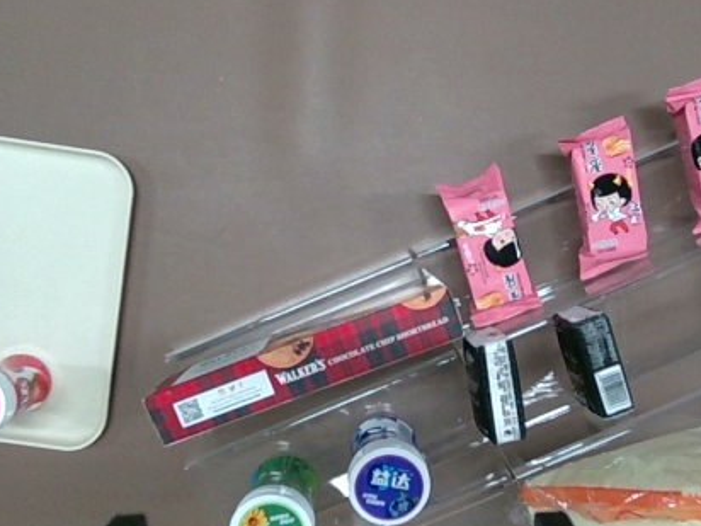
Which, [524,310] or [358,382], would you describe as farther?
[358,382]

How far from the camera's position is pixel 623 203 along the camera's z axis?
519mm

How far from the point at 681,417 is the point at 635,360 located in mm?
141

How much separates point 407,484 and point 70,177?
392mm

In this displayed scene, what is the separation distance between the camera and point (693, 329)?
0.586 metres

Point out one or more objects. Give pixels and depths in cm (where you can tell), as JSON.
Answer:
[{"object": "clear-wrapped wedge sandwich", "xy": [662, 506]}, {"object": "long red tartan biscuit box", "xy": [305, 366], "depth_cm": 48.2}]

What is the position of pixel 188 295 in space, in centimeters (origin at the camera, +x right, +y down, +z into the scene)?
(-14.4, 2.9, 59.3)

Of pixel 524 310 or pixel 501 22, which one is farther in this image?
pixel 501 22

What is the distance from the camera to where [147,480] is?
599 millimetres

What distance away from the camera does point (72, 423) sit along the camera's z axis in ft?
1.958

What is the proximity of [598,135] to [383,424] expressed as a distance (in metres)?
0.286

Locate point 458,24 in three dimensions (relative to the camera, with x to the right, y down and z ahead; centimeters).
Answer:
(9.6, -21.0, 58.3)

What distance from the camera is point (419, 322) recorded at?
0.479m

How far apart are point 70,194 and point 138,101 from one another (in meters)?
0.101

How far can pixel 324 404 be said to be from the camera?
575 millimetres

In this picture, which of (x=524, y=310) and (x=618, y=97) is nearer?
(x=524, y=310)

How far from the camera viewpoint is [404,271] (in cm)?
58.5

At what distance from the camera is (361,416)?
57.5cm
